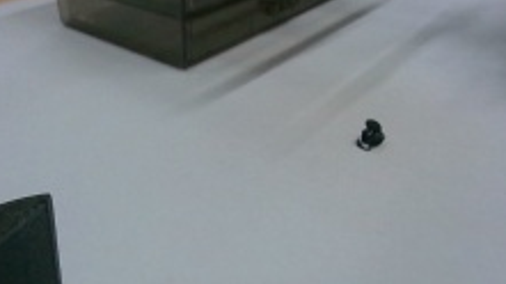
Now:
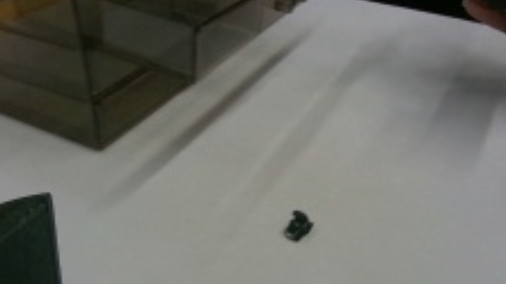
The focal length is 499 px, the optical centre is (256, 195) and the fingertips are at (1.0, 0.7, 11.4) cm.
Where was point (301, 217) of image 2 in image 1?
[374, 125]
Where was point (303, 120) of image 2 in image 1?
[381, 62]
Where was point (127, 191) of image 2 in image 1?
[205, 101]
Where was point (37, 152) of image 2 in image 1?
[125, 68]
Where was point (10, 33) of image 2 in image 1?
out of view
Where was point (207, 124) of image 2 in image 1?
[285, 59]
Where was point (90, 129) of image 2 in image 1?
[178, 47]
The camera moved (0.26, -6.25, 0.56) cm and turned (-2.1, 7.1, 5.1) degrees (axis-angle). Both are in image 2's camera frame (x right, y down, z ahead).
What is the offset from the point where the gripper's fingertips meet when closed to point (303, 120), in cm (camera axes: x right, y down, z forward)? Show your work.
Match in image 1: (381, 62)
Lens distortion: small
Corrected for the turn = (381, 62) rotated by (2.1, -7.1, -5.1) degrees = (305, 38)
Disparity in y = 38 - 120 = -82 px
Pixels from centre = 38 - 195 = -157 px
Depth = (focal length * move down - pixels from centre * move ahead) / disparity = (499 * (-6.25) - (-157) * 0.56) / (-82) = (-3118.75 - (-87.92)) / (-82) = -3030.83 / (-82) = 37.0 cm
Right of the camera = (x - centre x) * depth / focal length = (303 - 256) * 37.0 / 499 = 3.5 cm
Down from the camera = (y - centre y) * depth / focal length = (120 - 195) * 37.0 / 499 = -5.6 cm
From the fingertips = (right, down, depth) - fingertips = (3.5, -5.6, 37.0) - (1.0, 0.7, 11.4) = (2.5, -6.3, 25.6) cm
Between the fingers? no
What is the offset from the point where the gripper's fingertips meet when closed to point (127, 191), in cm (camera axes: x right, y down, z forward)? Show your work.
Match in image 1: (205, 101)
Lens distortion: small
Corrected for the turn = (205, 101) rotated by (2.1, -7.1, -5.1) degrees = (132, 88)
Disparity in y = 88 - 191 = -103 px
Pixels from centre = 88 - 195 = -107 px
Depth = (focal length * move down - pixels from centre * move ahead) / disparity = (499 * (-6.25) - (-107) * 0.56) / (-103) = (-3118.75 - (-59.92)) / (-103) = -3058.83 / (-103) = 29.7 cm
Right of the camera = (x - centre x) * depth / focal length = (127 - 256) * 29.7 / 499 = -7.7 cm
Down from the camera = (y - centre y) * depth / focal length = (191 - 195) * 29.7 / 499 = -0.2 cm
From the fingertips = (right, down, depth) - fingertips = (-7.7, -0.2, 29.7) - (1.0, 0.7, 11.4) = (-8.7, -0.9, 18.3) cm
Between the fingers? no
